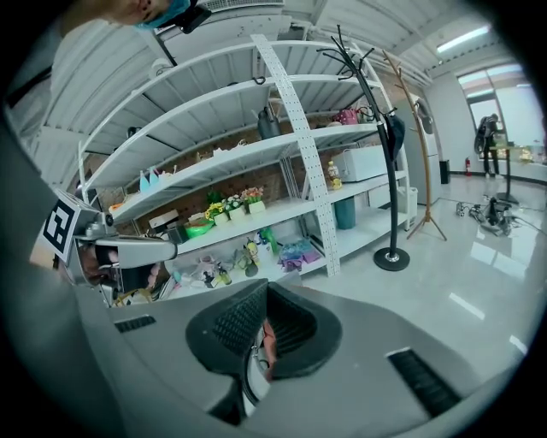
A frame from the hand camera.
Q: Estimate how far from the lens point (284, 244) is. (in inches)
A: approx. 50.5 inches
Q: Depth of point (334, 133) from the viewer in inches?
A: approx. 27.1 inches
Q: What depth does the camera see point (232, 278) at in inches?
A: approx. 38.4 inches
Q: What's the depth of point (323, 131) in this frame in inches?
A: approx. 26.7 inches
Q: does the camera sit more than 100 inches from point (276, 170)
A: no
Q: What's the distance to point (366, 290) from the camera position in inches?
A: approx. 26.3 inches
Q: How far would I have to move to get from point (366, 290) to point (276, 170) in a straight line in inches?
A: approx. 51.7 inches
